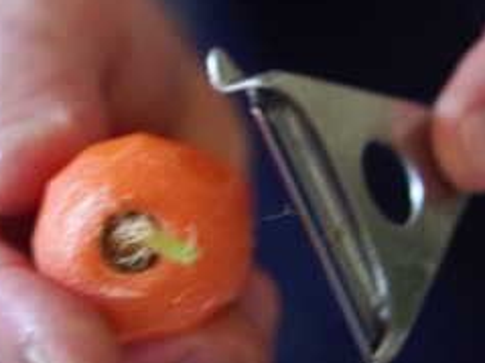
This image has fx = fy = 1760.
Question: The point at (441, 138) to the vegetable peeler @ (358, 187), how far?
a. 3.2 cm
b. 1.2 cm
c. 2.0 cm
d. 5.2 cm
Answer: a

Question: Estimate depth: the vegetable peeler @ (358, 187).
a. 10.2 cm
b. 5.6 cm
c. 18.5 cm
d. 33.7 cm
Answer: d

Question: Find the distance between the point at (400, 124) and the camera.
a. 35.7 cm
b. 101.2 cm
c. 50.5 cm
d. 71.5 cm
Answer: a

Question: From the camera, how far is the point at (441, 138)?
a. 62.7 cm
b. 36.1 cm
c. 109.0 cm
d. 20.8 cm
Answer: b

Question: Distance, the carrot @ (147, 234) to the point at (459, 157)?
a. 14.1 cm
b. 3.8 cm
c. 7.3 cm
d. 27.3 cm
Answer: c

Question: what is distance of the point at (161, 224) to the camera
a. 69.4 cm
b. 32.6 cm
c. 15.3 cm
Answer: b

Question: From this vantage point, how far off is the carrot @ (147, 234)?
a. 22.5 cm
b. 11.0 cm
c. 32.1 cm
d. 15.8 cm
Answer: c

